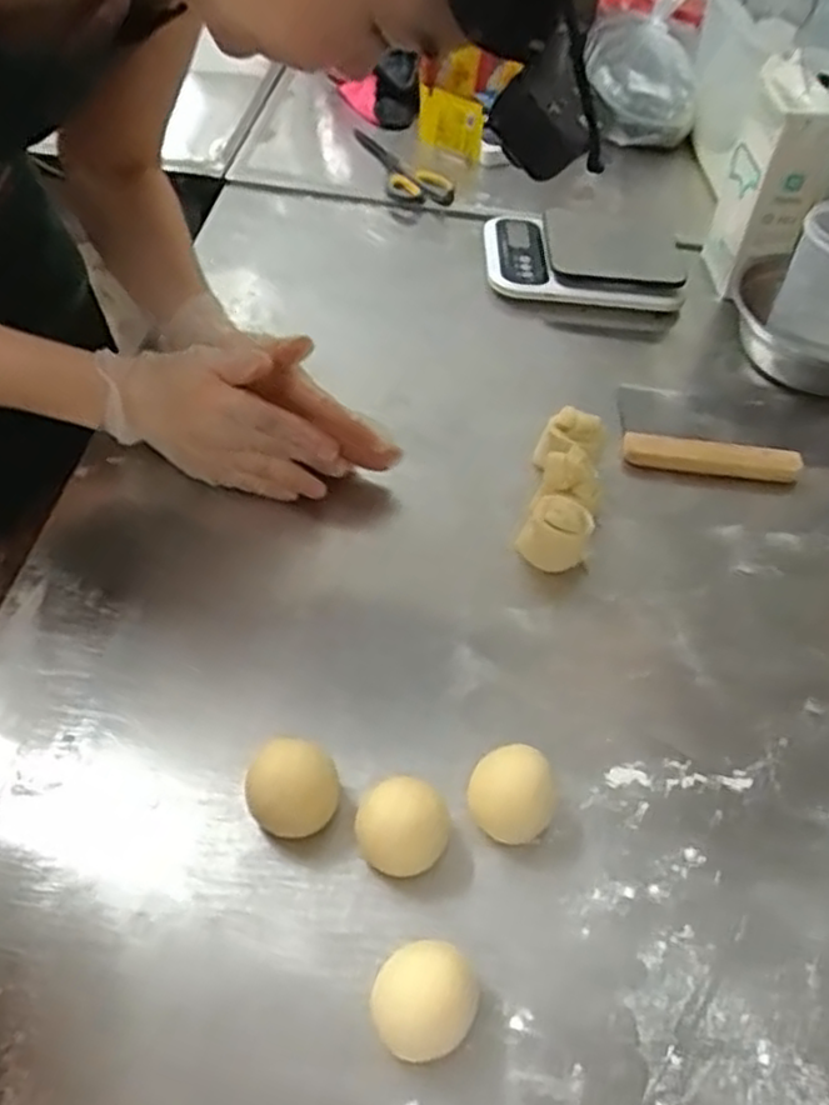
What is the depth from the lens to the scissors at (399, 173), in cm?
99.6
